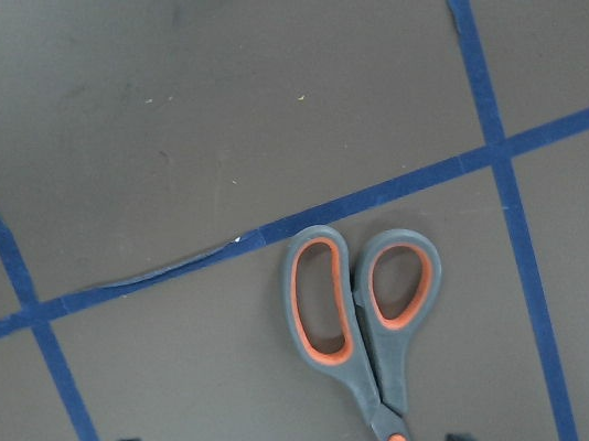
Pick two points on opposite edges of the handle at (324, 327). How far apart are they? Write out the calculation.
Physical size ≈ 3.3 cm
Opposite edges: (291, 335), (356, 321)
Size in pixels = √((356 - 291)² + (335 - 321)²) = 66 px
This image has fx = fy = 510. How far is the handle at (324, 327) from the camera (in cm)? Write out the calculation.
Distance = focal length · physical size / size in pixels = 510 · 3.3 / 66 = 25.5 cm
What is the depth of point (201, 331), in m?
0.258
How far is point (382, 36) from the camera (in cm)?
23.6
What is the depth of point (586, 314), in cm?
26.1
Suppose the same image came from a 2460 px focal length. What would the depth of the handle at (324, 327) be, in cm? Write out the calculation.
Distance = focal length · physical size / size in pixels = 2460 · 3.3 / 66 = 123.0 cm
